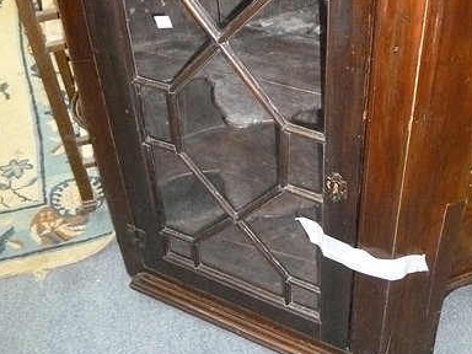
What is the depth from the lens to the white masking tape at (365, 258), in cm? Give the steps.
Edge pixels: (301, 228), (428, 268)
Actual span across the view ≈ 19.3 cm
Span in the image = √((428 − 301)² + (268 − 228)²) = 133 px
Focal length ≈ 650 px
Distance = focal length × actual span ÷ span in the image = 650 × 19.3 ÷ 133 = 94.3 cm
